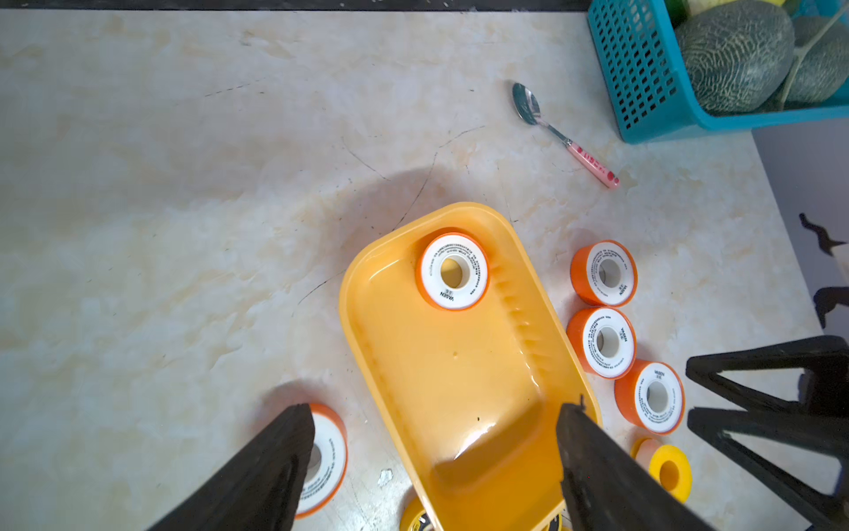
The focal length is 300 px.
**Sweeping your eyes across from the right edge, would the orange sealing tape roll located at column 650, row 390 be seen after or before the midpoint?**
before

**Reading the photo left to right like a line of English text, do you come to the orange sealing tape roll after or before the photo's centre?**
after

